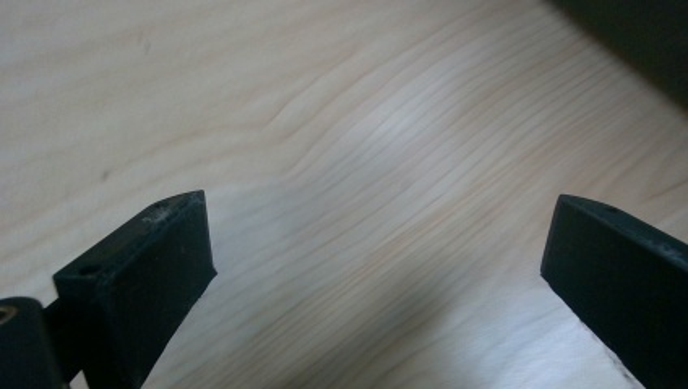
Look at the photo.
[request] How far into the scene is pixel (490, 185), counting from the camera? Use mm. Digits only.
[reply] 150
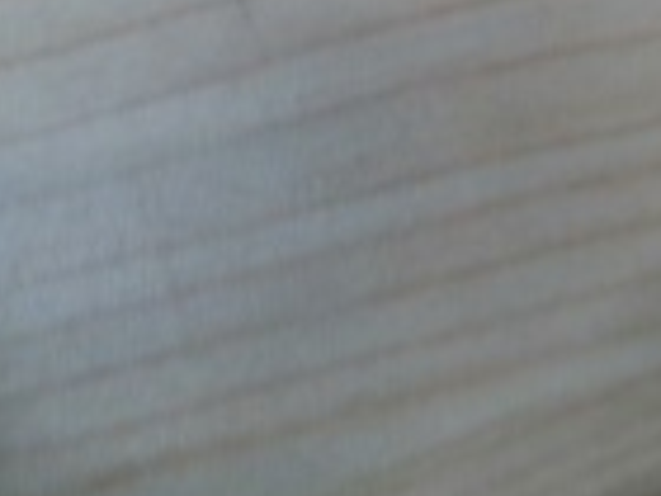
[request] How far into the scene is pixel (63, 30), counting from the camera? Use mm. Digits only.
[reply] 111
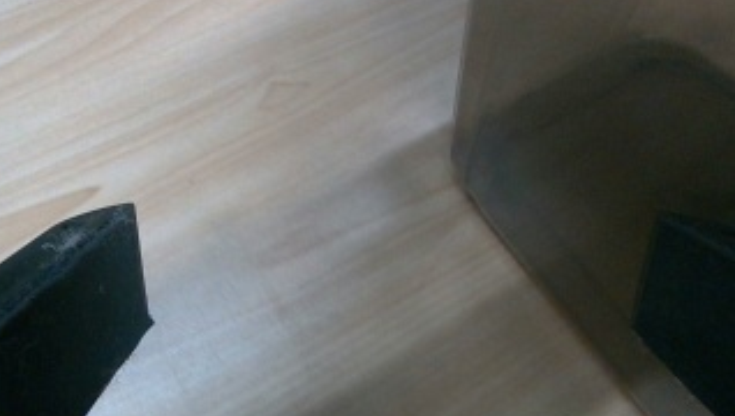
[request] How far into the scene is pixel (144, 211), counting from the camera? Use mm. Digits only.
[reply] 165
